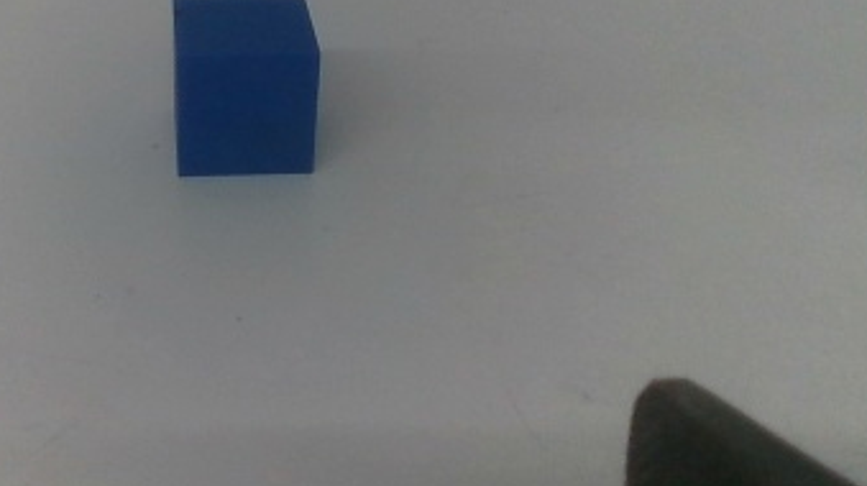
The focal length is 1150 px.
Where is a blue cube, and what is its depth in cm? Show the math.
Location: (246, 44)
Endpoints: (175, 84), (318, 84)
Size in pixels = 318 - 175 = 143 px
Physical size ≈ 5.1 cm
Depth = focal length · physical size / size in pixels = 1150 · 5.1 / 143 = 41.0 cm
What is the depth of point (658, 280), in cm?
38.6
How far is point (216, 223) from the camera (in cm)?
41.1
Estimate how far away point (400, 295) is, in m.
0.379
